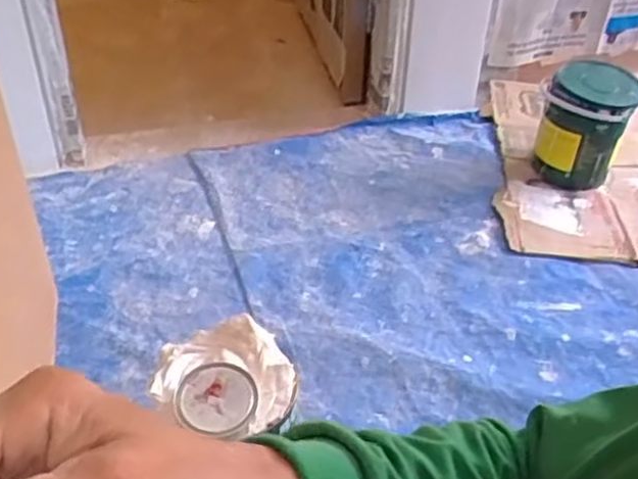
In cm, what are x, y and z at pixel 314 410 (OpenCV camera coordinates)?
(-0.7, 26.6, 115.1)

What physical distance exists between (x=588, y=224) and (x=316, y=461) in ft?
4.416

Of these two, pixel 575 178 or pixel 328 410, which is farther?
pixel 575 178

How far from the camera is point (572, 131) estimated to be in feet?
5.139

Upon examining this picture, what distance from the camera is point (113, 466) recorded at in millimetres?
215

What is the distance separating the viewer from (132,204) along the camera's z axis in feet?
5.031

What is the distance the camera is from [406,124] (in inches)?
70.86

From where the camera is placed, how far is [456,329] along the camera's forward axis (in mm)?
1281

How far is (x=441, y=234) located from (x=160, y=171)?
2.078ft

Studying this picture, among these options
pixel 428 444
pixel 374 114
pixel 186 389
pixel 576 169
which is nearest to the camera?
pixel 428 444

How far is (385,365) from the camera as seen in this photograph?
1211mm

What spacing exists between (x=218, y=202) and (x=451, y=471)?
1222 mm

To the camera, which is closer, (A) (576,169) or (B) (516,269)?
(B) (516,269)

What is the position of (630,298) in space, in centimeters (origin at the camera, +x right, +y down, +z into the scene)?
(57.1, 10.8, 136.3)

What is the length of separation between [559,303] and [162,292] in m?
0.720

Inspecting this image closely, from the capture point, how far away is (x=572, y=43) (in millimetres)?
2042

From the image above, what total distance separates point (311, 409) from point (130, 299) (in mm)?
398

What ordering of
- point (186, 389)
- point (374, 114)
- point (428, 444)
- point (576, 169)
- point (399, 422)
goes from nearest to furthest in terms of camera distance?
point (428, 444) < point (186, 389) < point (399, 422) < point (576, 169) < point (374, 114)

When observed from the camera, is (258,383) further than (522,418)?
No

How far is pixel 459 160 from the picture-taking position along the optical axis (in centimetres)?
171.1

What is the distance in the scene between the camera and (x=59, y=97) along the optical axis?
152.1 cm

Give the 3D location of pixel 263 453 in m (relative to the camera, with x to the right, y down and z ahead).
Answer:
(-0.021, 0.082, 0.281)

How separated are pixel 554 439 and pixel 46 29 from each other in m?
1.320
